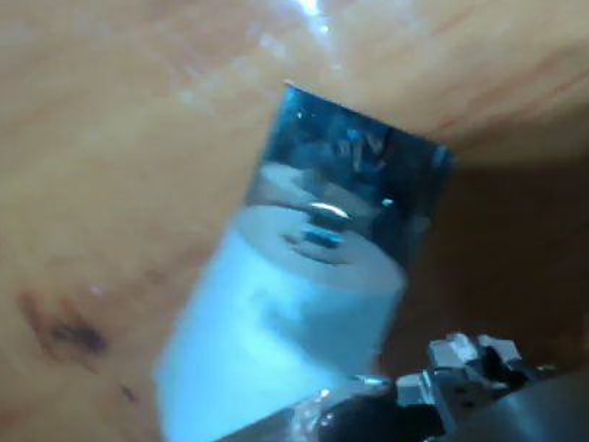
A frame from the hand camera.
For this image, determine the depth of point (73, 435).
16.0 inches

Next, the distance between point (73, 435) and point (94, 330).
2.6 inches

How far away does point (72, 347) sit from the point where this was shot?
15.5 inches

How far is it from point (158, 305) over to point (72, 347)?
2.2 inches

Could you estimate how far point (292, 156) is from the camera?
14.0 inches

